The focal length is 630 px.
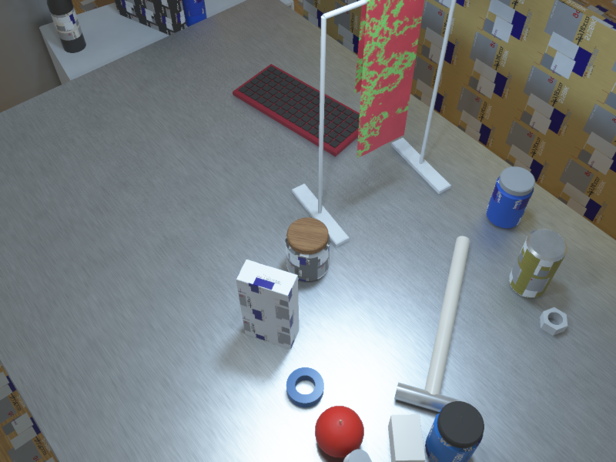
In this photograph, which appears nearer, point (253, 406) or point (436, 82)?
point (253, 406)

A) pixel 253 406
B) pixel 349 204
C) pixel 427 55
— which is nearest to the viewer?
pixel 253 406

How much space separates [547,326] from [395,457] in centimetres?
36.1

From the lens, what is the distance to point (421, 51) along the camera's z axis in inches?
60.62

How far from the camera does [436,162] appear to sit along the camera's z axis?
1.310 meters

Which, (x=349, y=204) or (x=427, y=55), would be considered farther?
(x=427, y=55)

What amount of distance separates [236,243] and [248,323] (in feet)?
0.661

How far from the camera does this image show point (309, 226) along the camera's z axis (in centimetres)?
108.5

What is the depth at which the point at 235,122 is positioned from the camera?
4.541 ft

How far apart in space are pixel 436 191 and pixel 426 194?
0.79 inches

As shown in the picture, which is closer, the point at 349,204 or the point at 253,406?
the point at 253,406

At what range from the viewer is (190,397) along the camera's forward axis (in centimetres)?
100.1

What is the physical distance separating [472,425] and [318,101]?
2.626 ft

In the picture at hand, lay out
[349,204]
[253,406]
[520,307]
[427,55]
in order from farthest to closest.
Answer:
[427,55] → [349,204] → [520,307] → [253,406]

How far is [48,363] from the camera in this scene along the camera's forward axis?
1.038 metres

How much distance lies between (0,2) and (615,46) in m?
1.487

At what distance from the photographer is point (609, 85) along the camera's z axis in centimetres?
118.2

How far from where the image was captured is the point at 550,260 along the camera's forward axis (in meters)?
1.016

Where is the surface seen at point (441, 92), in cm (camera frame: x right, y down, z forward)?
(33.1, -34.5, 155.8)

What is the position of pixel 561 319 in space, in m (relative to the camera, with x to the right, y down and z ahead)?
(0.431, 0.151, 1.068)

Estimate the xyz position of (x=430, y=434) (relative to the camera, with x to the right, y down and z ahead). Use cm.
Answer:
(17.7, 29.5, 91.0)

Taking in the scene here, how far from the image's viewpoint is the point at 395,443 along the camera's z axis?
90.9 cm

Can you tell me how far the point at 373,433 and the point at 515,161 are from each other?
801 mm
